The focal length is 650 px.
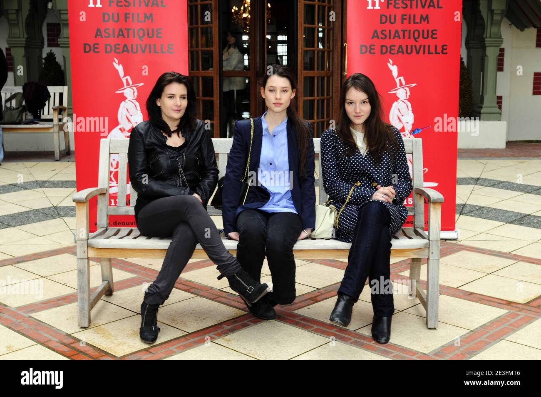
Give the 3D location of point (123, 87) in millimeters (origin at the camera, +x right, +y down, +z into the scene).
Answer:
(-1174, -886, 5199)

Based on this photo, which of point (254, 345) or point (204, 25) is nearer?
point (254, 345)

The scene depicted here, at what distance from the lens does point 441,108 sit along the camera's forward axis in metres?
5.23

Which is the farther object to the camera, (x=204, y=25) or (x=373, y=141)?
(x=204, y=25)

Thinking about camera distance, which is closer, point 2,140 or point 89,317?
point 89,317

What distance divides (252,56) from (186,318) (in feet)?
23.1

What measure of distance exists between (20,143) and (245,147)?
27.2 feet

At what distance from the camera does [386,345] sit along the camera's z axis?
3.38 meters

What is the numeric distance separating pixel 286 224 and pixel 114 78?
7.78 ft

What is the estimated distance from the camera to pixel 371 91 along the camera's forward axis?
3.77 m

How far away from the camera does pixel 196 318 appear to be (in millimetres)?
3799

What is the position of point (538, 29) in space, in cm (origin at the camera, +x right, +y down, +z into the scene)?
(497, -312, 1204)

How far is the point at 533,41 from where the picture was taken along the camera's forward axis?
12.2 metres

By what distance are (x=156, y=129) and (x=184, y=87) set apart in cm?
29

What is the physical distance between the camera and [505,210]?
6.58m

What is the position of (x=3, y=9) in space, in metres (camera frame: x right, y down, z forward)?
(-4.62, -3.27, 11.23)

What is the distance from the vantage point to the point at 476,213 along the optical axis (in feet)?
21.2

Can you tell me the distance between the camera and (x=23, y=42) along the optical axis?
11391 millimetres

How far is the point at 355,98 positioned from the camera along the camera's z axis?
3762 millimetres

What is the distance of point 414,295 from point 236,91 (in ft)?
22.4

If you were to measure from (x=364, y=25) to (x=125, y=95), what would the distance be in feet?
6.47
